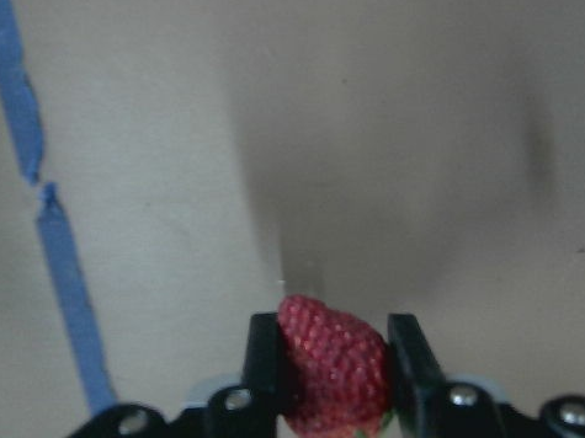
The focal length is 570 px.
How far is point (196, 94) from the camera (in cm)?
15.4
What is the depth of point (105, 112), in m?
0.15
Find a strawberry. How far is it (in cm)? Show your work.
Location: (335, 375)
Endpoints: (287, 368), (387, 363)
Apparent span = sqrt((387 - 287)**2 + (368 - 363)**2) = 100 px
Physical span ~ 2.4 cm
Depth = focal length * physical span / apparent span = 570 * 2.4 / 100 = 13.7 cm
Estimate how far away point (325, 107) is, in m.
0.15
